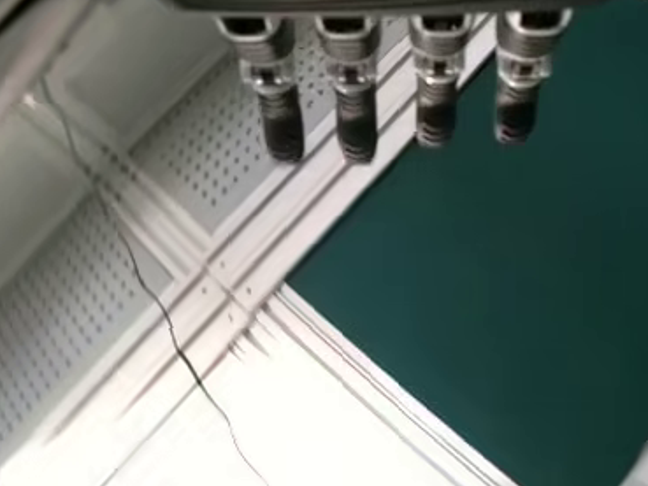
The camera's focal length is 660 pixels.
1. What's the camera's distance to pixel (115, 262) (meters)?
About 0.910m.
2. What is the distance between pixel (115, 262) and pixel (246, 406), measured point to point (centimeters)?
About 28.4cm.
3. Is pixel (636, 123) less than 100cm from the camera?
Yes.
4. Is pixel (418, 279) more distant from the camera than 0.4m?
Yes.
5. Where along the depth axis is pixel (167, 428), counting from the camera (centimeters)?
About 81.4cm.
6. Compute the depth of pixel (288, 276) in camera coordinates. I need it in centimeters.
About 84.7cm.
